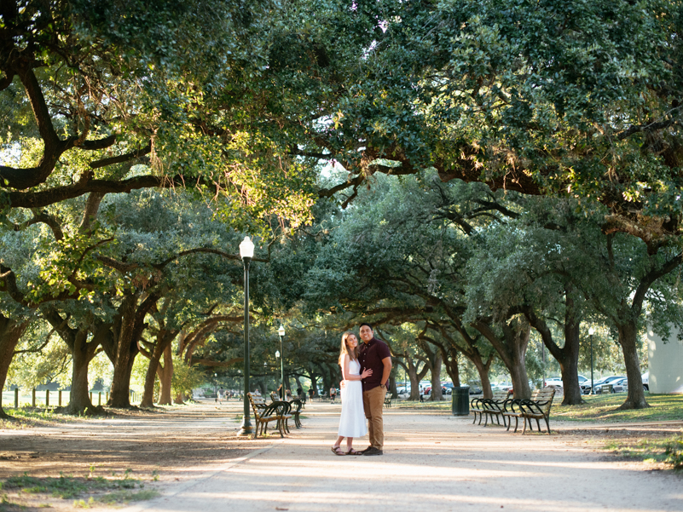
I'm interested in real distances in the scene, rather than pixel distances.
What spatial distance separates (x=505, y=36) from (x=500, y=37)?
13.6 inches

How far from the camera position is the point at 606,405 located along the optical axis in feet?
78.7

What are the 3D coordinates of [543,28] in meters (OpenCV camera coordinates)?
(3.25, -3.66, 10.57)

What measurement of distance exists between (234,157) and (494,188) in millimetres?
4844

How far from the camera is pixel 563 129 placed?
11010 mm

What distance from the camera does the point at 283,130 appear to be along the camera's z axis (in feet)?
36.2

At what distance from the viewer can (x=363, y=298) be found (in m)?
25.1

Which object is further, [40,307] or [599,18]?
[40,307]

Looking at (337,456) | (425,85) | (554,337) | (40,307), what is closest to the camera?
(337,456)

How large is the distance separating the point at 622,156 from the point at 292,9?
19.8ft

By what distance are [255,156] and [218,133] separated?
82 cm

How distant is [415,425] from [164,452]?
27.3ft

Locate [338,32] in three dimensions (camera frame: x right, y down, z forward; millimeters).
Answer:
(-59, -3934, 11628)

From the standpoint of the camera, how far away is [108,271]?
57.1 feet

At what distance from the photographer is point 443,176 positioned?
1224 cm

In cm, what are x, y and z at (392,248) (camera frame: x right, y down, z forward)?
(179, -27, 2300)

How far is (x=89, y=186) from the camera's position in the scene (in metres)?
12.2

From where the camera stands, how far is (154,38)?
315 inches

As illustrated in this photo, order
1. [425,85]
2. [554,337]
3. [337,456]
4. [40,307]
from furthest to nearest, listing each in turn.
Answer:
[554,337]
[40,307]
[425,85]
[337,456]

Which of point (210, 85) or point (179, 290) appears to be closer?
point (210, 85)

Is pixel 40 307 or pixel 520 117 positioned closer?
pixel 520 117

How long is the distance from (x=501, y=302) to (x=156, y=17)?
14525 mm

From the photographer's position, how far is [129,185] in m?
11.9
